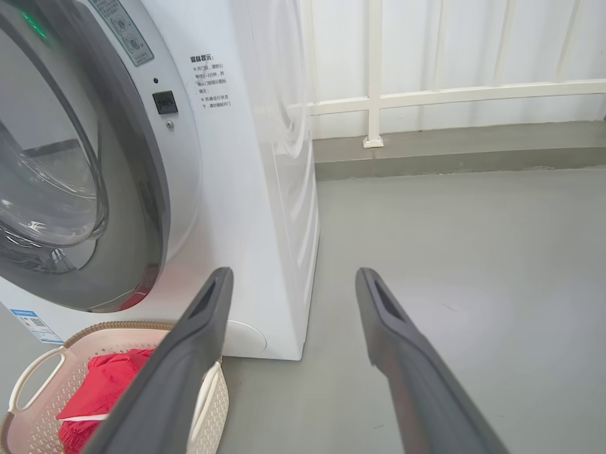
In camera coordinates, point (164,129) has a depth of 348mm.
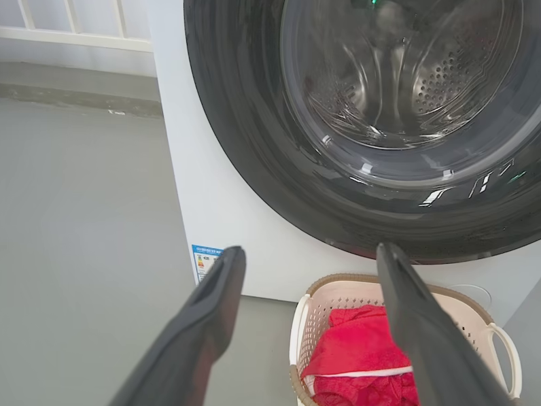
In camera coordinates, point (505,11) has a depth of 327mm.
